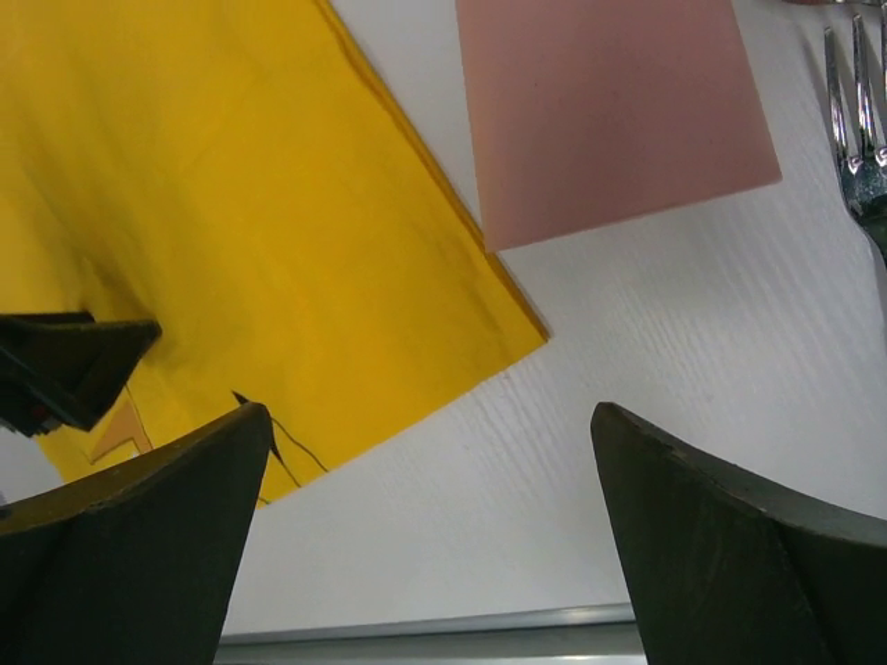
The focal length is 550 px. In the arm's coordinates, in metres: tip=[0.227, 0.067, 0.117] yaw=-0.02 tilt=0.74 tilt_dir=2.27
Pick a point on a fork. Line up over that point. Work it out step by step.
Fork: pixel (866, 183)
Spot straight below the gripper: (556, 315)
Offset right in the picture ≈ 0.097 m
Offset up in the picture ≈ 0.060 m
Picture right, in the arm's axes = (cos(yaw), sin(yaw)) = (cos(-0.02), sin(-0.02)) = (1.000, -0.020)
Picture up, in the arm's axes = (-sin(yaw), cos(yaw)) = (0.020, 1.000)
Move = offset right * picture right + offset up * picture up = 0.097 * (1.000, -0.020) + 0.060 * (0.020, 1.000) = (0.098, 0.058) m
Target = tip + move = (0.227, 0.067) + (0.098, 0.058) = (0.325, 0.125) m
Distance to move = sqrt(0.098^2 + 0.058^2) = 0.114 m
Lined up already (within 0.02 m)? 0.114 >= 0.02, so no
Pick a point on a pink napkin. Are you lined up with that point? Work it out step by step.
Pink napkin: pixel (610, 112)
Spot straight below the gripper: (556, 315)
Offset right in the picture ≈ 0.014 m
Offset up in the picture ≈ 0.081 m
Picture right, in the arm's axes = (cos(yaw), sin(yaw)) = (cos(-0.02), sin(-0.02)) = (1.000, -0.020)
Picture up, in the arm's axes = (-sin(yaw), cos(yaw)) = (0.020, 1.000)
Move = offset right * picture right + offset up * picture up = 0.014 * (1.000, -0.020) + 0.081 * (0.020, 1.000) = (0.016, 0.081) m
Target = tip + move = (0.227, 0.067) + (0.016, 0.081) = (0.243, 0.148) m
Distance to move = sqrt(0.016^2 + 0.081^2) = 0.083 m
Lined up (within 0.02 m)? 0.083 >= 0.02, so no
